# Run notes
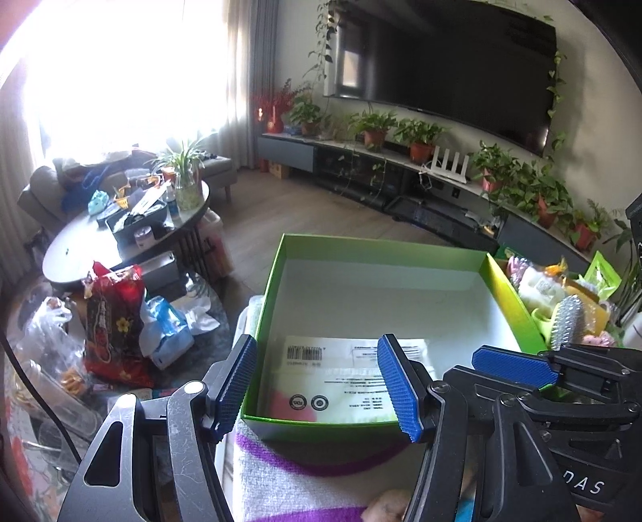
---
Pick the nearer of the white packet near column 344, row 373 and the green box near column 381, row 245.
The white packet
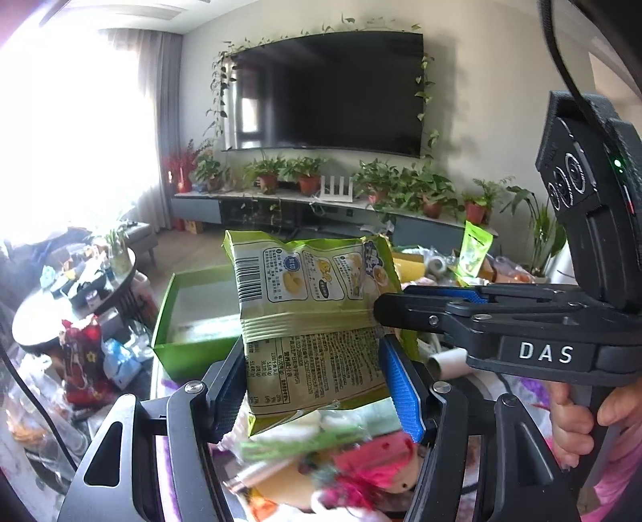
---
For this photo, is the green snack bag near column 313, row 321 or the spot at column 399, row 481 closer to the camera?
The green snack bag near column 313, row 321
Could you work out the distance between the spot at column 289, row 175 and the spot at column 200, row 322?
150.3cm
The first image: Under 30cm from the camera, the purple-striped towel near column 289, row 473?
Yes
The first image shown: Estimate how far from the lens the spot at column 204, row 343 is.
44.4cm
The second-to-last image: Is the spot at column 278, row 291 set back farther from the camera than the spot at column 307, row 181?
No
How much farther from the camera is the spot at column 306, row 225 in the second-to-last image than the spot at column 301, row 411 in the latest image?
138.4cm
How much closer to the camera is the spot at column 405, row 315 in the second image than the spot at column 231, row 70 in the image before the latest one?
146.1cm
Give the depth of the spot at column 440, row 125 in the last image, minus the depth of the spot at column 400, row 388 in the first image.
118.6cm
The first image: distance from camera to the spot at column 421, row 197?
144.2cm
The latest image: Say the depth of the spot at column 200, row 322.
36.7cm
